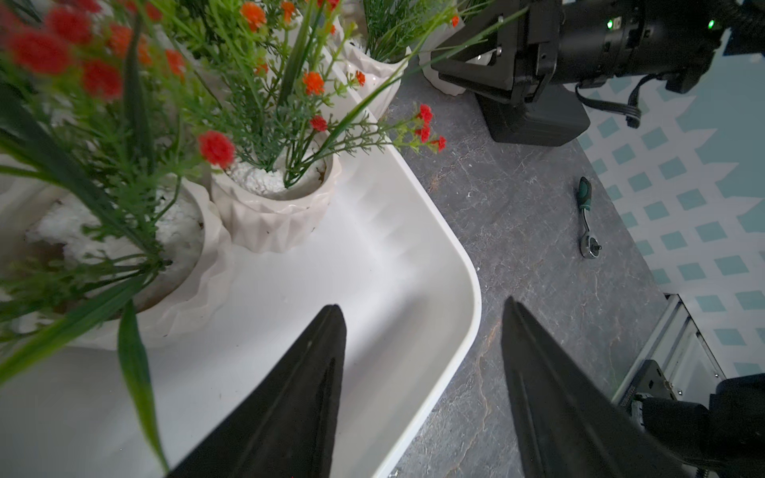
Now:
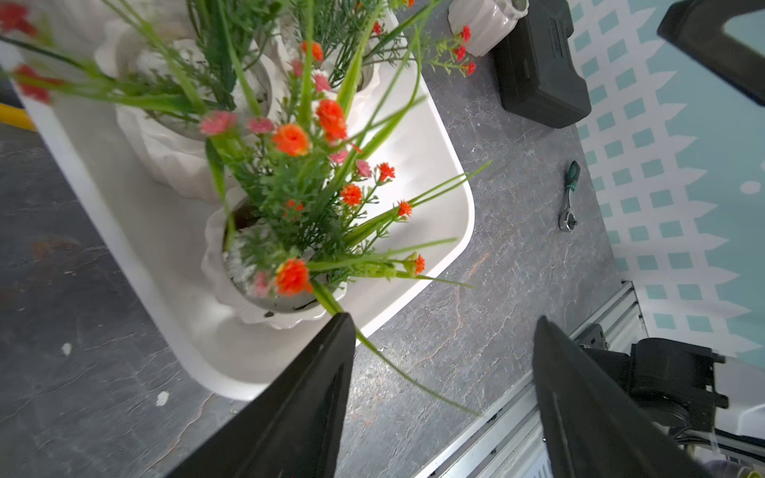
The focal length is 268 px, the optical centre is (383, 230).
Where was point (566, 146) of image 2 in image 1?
[570, 163]
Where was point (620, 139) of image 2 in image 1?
[628, 143]
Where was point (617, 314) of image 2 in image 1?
[671, 338]
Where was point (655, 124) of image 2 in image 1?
[664, 122]
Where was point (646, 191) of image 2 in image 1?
[672, 194]
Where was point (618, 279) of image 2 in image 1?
[661, 294]
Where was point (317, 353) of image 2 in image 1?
on the gripper
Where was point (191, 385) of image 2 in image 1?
out of view
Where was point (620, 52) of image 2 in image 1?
hidden
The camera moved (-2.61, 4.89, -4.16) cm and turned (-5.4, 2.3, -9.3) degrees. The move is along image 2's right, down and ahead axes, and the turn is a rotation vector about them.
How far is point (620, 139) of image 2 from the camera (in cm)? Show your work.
Match in image 1: (628, 143)
Lens distortion: small
Without the rotation = (628, 143) rotated by (5.4, -2.3, 9.3) degrees = (628, 158)
Disparity in y = 158 - 139 = 19 px
Pixels from centre = 158 - 230 = -72 px
Depth = (focal length · move down - pixels from centre · move ahead) / disparity = (268 · 4.89 - (-72) · (-4.16)) / 19 = (1310.52 - 299.52) / 19 = 1011 / 19 = 53.2 cm
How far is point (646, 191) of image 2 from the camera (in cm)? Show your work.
Match in image 1: (672, 194)
Lens distortion: small
Without the rotation = (672, 194) rotated by (5.4, -2.3, 9.3) degrees = (656, 215)
Disparity in y = 215 - 191 = 24 px
Pixels from centre = 215 - 230 = -15 px
Depth = (focal length · move down - pixels from centre · move ahead) / disparity = (268 · 4.89 - (-15) · (-4.16)) / 24 = (1310.52 - 62.4) / 24 = 1248.12 / 24 = 52.0 cm
